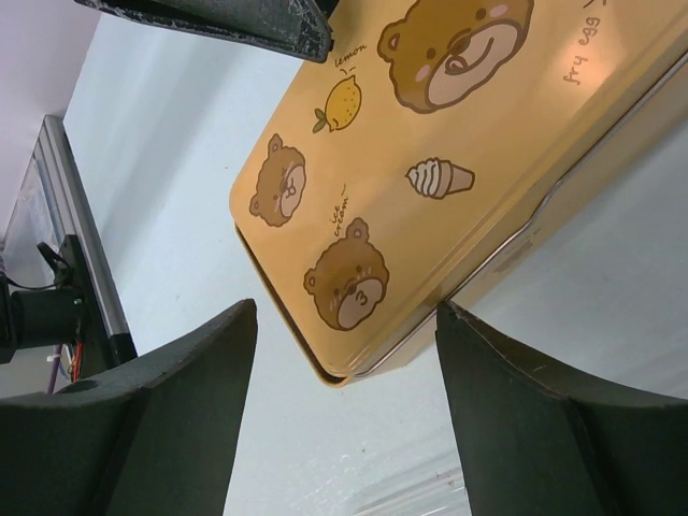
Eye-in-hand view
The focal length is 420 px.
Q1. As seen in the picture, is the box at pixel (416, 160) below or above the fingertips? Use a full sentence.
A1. In the picture, the box at pixel (416, 160) is above the fingertips.

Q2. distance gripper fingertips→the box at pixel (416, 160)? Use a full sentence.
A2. The straight-line distance between the gripper tips and the box at pixel (416, 160) is 5.9 centimetres.

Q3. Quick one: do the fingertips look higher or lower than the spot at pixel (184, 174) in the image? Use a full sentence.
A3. In the image, the fingertips appear lower than the spot at pixel (184, 174).

